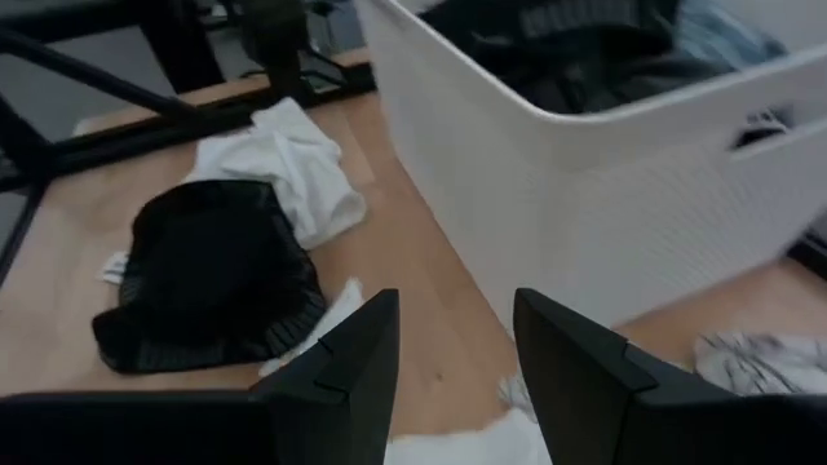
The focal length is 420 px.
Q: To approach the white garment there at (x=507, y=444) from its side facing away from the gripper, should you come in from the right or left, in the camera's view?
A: Right
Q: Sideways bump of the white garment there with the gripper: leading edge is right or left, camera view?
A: Right
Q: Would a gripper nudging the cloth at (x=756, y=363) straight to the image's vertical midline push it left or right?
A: Left
